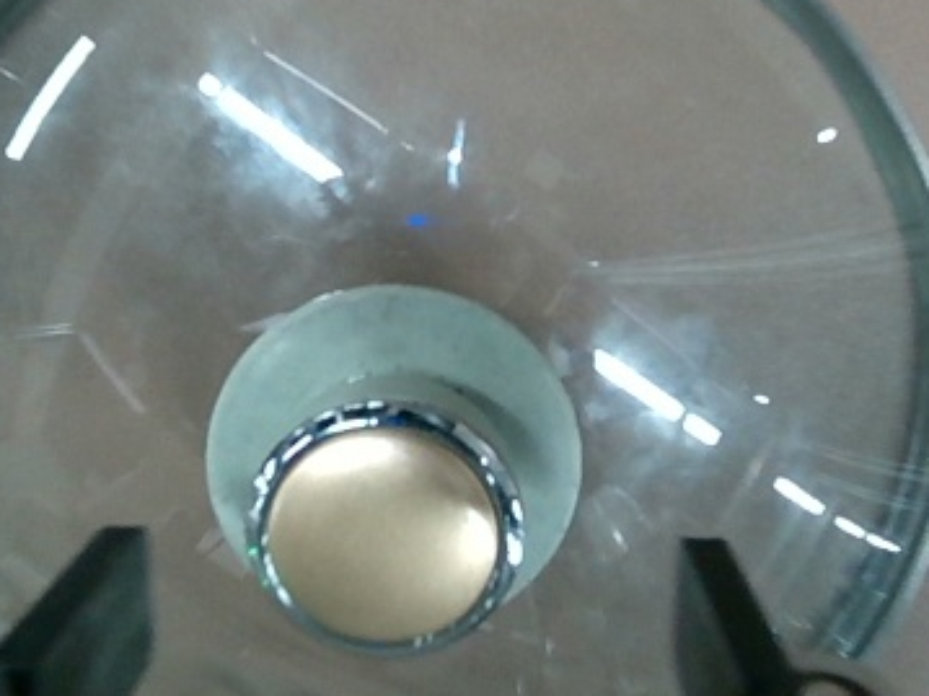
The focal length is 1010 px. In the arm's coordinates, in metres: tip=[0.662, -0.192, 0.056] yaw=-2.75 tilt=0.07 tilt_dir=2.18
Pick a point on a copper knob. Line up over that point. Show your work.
Copper knob: at (384, 534)
Spot straight below the gripper: (413, 599)
Error right in the image: about -0.002 m
Error up in the image: about 0.020 m
Image right, in the arm's axes = (cos(yaw), sin(yaw)) = (cos(-2.75), sin(-2.75)) = (-0.924, -0.382)
Image up, in the arm's axes = (-sin(yaw), cos(yaw)) = (0.382, -0.924)
Move = error right * image right + error up * image up = -0.002 * (-0.924, -0.382) + 0.020 * (0.382, -0.924) = (0.009, -0.018) m
Target = tip + move = (0.662, -0.192) + (0.009, -0.018) = (0.671, -0.210) m
Length of the move = sqrt(0.009^2 + (-0.018)^2) = 0.02012 m
Lined up before moving (within 0.02 m)? 0.02012 >= 0.02, so no
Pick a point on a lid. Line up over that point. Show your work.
Lid: at (417, 78)
Spot straight below the gripper: (413, 599)
Error right in the image: about 0.001 m
Error up in the image: about 0.084 m
Image right, in the arm's axes = (cos(yaw), sin(yaw)) = (cos(-2.75), sin(-2.75)) = (-0.924, -0.382)
Image up, in the arm's axes = (-sin(yaw), cos(yaw)) = (0.382, -0.924)
Move = error right * image right + error up * image up = 0.001 * (-0.924, -0.382) + 0.084 * (0.382, -0.924) = (0.031, -0.078) m
Target = tip + move = (0.662, -0.192) + (0.031, -0.078) = (0.693, -0.270) m
Length of the move = sqrt(0.031^2 + (-0.078)^2) = 0.084 m
Lined up before moving (within 0.02 m)? 0.084 >= 0.02, so no
